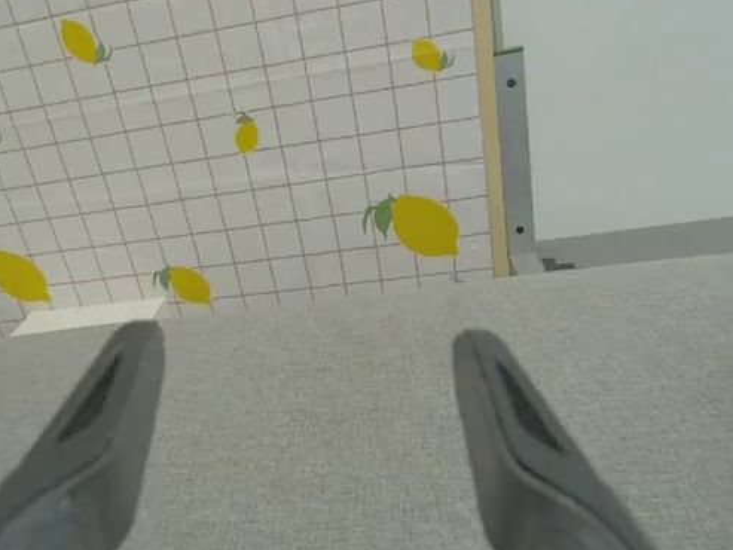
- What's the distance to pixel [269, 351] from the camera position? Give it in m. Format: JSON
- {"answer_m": 0.412}
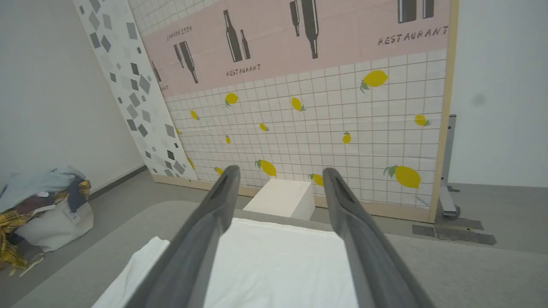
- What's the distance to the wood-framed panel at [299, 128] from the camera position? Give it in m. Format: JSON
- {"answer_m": 0.882}
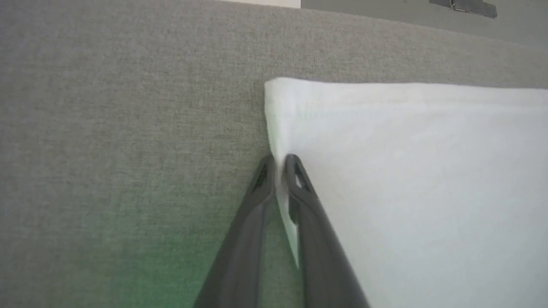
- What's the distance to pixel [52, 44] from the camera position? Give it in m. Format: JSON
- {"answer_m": 0.091}
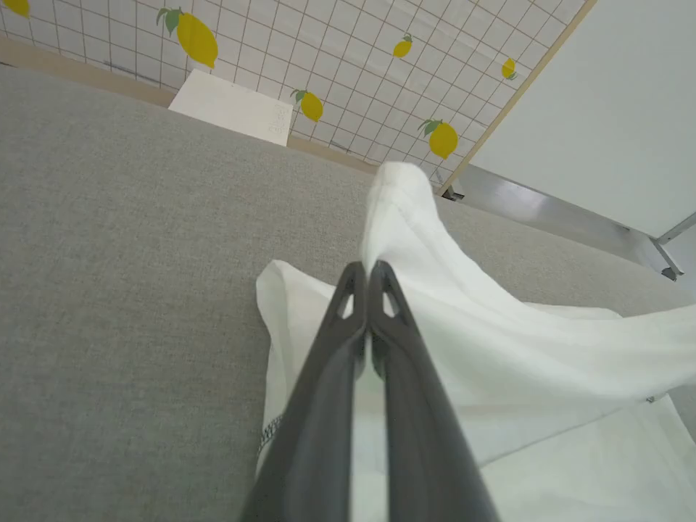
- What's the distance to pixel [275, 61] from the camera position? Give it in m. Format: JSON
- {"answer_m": 0.742}
